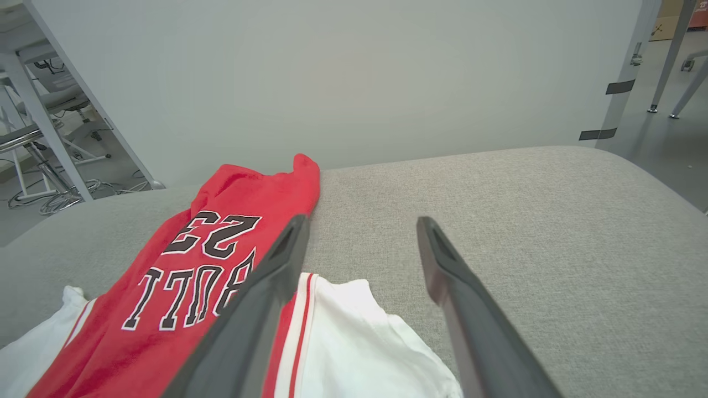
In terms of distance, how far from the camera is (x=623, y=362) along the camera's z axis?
17.0 centimetres

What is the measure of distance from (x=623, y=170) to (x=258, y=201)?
0.49m

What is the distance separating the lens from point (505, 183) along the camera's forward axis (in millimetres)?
340

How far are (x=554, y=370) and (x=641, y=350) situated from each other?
64 mm

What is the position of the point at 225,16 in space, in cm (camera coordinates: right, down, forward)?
(-24.8, -35.3, 51.1)

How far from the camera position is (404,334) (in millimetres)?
188

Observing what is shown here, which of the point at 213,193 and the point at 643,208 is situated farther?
the point at 213,193

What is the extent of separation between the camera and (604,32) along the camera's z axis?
16.98 inches

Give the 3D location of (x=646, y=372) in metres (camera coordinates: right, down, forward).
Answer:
(0.189, 0.113, 0.163)

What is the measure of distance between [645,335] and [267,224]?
353mm

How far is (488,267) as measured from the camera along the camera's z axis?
243mm

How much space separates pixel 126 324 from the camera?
231mm

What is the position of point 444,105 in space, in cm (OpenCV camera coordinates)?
(18.6, -19.0, 55.4)

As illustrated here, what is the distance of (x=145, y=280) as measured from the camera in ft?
0.86

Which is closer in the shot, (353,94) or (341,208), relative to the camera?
(341,208)

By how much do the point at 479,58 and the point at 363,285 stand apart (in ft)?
1.55

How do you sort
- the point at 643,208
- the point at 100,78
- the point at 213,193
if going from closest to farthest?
the point at 643,208 → the point at 213,193 → the point at 100,78

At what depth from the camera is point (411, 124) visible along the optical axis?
0.59 meters

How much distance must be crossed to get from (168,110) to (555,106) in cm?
87.6

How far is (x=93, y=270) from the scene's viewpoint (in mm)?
333

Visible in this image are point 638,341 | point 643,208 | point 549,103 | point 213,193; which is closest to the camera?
point 638,341

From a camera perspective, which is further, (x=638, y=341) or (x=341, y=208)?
(x=341, y=208)

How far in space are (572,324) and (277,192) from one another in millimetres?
360
